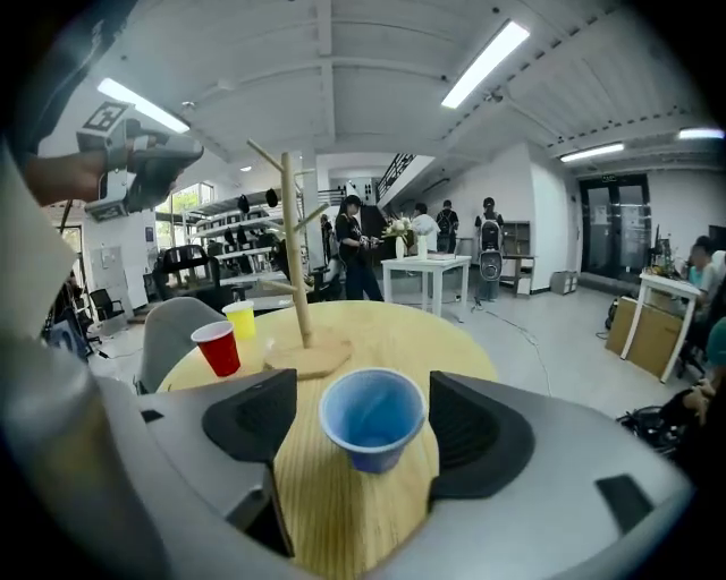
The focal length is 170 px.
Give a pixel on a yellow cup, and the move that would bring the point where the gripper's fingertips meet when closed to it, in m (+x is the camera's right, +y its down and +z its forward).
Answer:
(241, 320), offset (-0.260, 0.020, 0.231)

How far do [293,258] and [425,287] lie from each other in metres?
2.124

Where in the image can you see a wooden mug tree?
(298, 262)

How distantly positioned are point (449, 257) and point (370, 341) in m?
1.359

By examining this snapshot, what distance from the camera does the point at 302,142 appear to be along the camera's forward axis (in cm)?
233.0

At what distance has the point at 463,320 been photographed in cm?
193.1

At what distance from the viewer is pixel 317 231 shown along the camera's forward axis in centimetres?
270.4

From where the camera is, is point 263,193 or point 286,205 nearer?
point 286,205

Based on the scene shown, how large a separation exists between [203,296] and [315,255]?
1868 millimetres

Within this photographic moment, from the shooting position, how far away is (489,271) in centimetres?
222.8

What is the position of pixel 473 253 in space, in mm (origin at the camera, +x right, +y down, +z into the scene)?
(2810, -857, 3795)

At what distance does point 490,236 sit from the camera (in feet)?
6.936

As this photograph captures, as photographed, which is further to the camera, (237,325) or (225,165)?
(225,165)

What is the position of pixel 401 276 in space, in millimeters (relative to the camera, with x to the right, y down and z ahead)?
(807, -212, 3378)

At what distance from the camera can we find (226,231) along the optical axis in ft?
6.660

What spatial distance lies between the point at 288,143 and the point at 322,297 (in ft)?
8.976

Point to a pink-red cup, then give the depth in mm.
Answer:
[216,347], 210 mm

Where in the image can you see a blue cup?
[371,417]

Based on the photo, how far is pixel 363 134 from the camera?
2395 millimetres

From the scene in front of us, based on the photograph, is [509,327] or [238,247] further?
[238,247]

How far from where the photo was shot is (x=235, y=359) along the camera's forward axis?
243 millimetres
